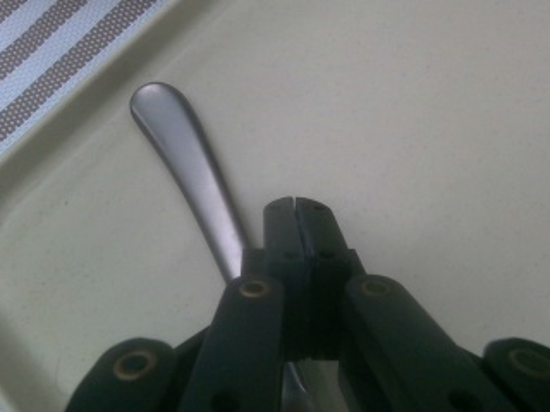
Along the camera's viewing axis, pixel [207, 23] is 13.6cm out.
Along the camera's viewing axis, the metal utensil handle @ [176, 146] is 12.2cm out.
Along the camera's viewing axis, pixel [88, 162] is 12.5cm out.
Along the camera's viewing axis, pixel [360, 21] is 13.7cm out.
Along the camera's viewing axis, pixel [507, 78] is 13.0cm out.
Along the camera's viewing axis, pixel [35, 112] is 13.5cm out.
